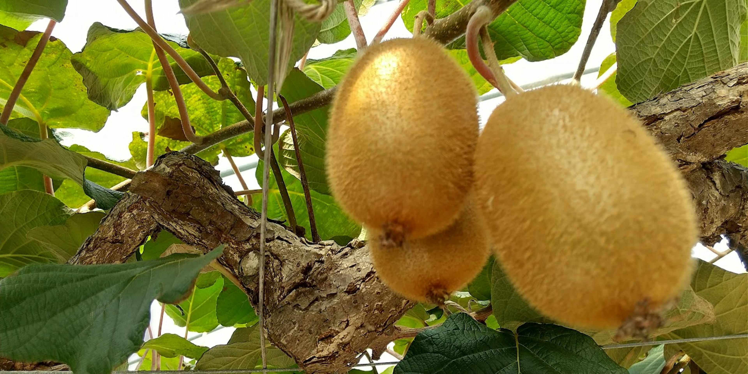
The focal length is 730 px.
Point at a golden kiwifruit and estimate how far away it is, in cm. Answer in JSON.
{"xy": [585, 209], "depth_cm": 19.8}
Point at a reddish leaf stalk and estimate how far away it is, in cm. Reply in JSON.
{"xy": [301, 170], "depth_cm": 37.5}
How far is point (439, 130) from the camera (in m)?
0.22
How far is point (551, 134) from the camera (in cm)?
20.9
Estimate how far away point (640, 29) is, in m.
0.36
